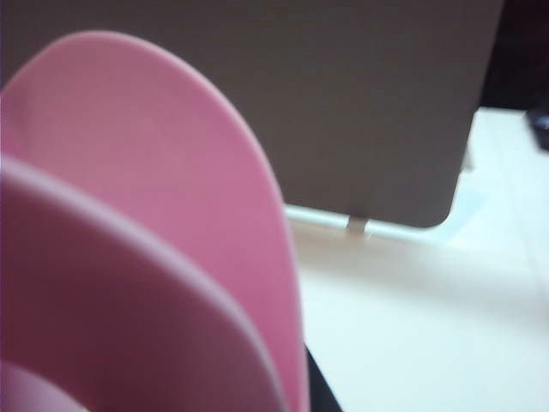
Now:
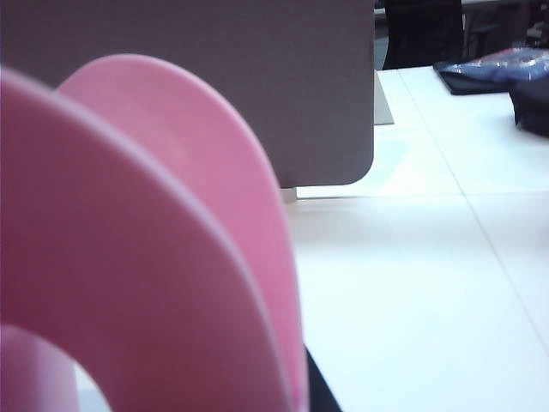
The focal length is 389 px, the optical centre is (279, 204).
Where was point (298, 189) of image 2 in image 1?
[369, 221]
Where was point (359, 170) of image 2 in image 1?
[434, 218]
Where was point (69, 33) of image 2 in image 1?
[195, 46]
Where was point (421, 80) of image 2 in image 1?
[510, 128]
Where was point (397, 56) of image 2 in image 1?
[485, 91]
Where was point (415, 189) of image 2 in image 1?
[487, 247]
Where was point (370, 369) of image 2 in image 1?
out of view
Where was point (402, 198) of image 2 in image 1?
[472, 254]
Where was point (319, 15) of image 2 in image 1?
[428, 69]
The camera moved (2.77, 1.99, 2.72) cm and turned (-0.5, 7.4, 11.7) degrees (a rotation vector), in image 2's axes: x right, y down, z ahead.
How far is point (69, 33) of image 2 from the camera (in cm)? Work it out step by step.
Same point in image 1: (195, 46)
Lens distortion: small
With the camera's turn undone = (195, 46) rotated by (0.5, -7.4, -11.7) degrees = (108, 62)
Shift in x = 108 - 69 = 39 px
Pixels from centre = 108 - 279 = -171 px
Depth = (focal length × move right - pixels from centre × move ahead) / shift = (389 × 2.77 - (-171) × 2.72) / 39 = (1077.53 - (-465.12)) / 39 = 1542.65 / 39 = 39.6 cm
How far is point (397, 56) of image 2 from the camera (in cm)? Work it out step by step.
Same point in image 1: (485, 91)
Lens distortion: small
With the camera's turn undone = (485, 91) rotated by (0.5, -7.4, -11.7) degrees = (400, 61)
Shift in y = 61 - 56 = 5 px, too small to triangulate
Depth ≈ 256.1 cm
